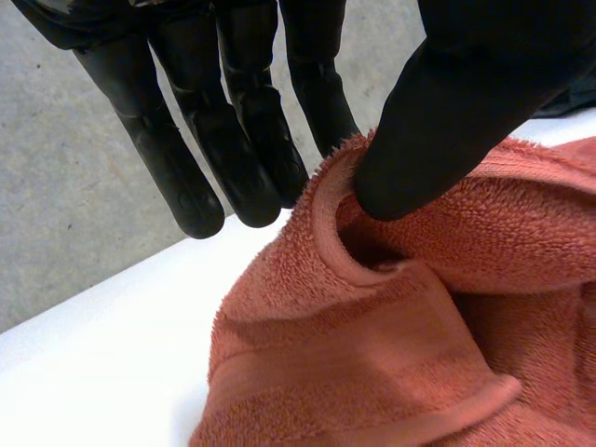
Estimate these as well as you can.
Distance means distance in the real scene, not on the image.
From pixel <14, 262> to pixel <130, 269> it is 6.1 inches.
Pixel <356, 49> lies at roughly 29.8 inches from the camera.
Measured from the camera, the closer of pixel <14, 262> and pixel <195, 339> is pixel <195, 339>.
Between pixel <194, 366> and pixel <548, 124>, the one that lies farther from the camera is pixel <548, 124>.
The distance between the lens and pixel <130, 269> is 23.1 inches.
From the viewpoint of this photo, pixel <10, 211> is 20.3 inches away.
The estimated distance from pixel <194, 366> to pixel <356, 49> is 27.7 inches.
The 3D distance between pixel <195, 339> and pixel <10, 211> comes to 15.5 inches.
